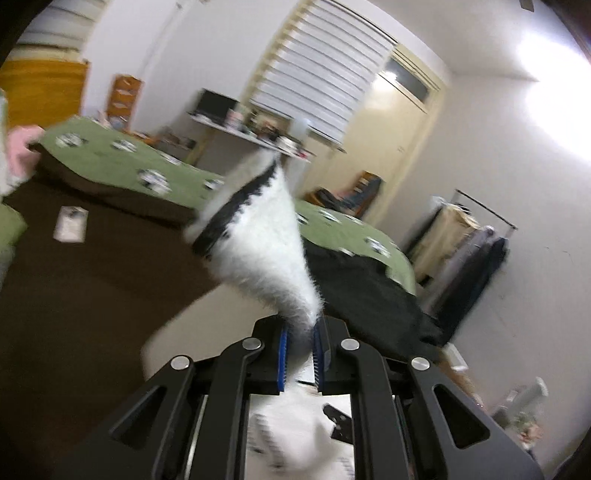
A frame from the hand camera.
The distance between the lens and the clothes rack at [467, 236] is 3.9ft.
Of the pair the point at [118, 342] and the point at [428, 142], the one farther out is the point at [428, 142].
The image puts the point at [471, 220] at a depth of 4.2ft.
